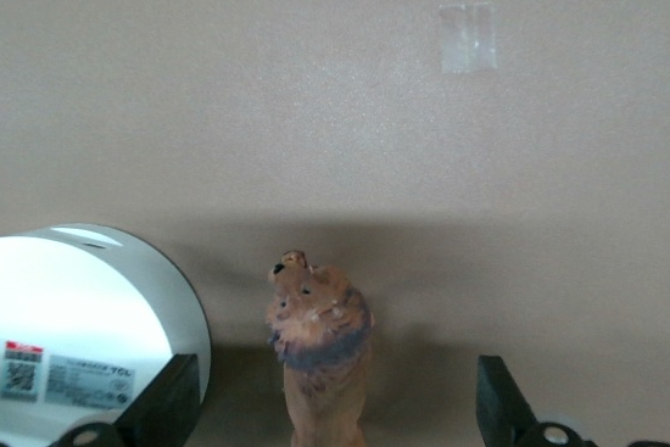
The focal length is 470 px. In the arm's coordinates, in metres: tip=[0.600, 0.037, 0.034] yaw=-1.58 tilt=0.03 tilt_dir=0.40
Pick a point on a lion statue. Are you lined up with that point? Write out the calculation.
Lion statue: pixel (323, 372)
Spot straight below the gripper: (339, 366)
Offset right in the image ≈ -0.003 m
Offset up in the image ≈ 0.008 m
Image right, in the arm's axes = (cos(yaw), sin(yaw)) = (cos(-1.58), sin(-1.58)) = (-0.009, -1.000)
Image up, in the arm's axes = (-sin(yaw), cos(yaw)) = (1.000, -0.009)
Move = offset right · image right + offset up · image up = -0.003 · (-0.009, -1.000) + 0.008 · (1.000, -0.009) = (0.008, 0.003) m
New position = tip + move = (0.600, 0.037) + (0.008, 0.003) = (0.608, 0.040) m
Distance to move = √(0.008² + 0.003²) = 0.009 m
Lined up (within 0.02 m)? 0.009 < 0.02, so yes
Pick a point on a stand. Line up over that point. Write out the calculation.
Stand: pixel (110, 305)
Spot straight below the gripper: (339, 366)
Offset right in the image ≈ -0.087 m
Offset up in the image ≈ 0.019 m
Image right, in the arm's axes = (cos(yaw), sin(yaw)) = (cos(-1.58), sin(-1.58)) = (-0.009, -1.000)
Image up, in the arm's axes = (-sin(yaw), cos(yaw)) = (1.000, -0.009)
Move = offset right · image right + offset up · image up = -0.087 · (-0.009, -1.000) + 0.019 · (1.000, -0.009) = (0.020, 0.087) m
New position = tip + move = (0.600, 0.037) + (0.020, 0.087) = (0.620, 0.124) m
Distance to move = √(0.020² + 0.087²) = 0.089 m
Lined up to begin with (within 0.02 m)? 0.089 ≥ 0.02, so no
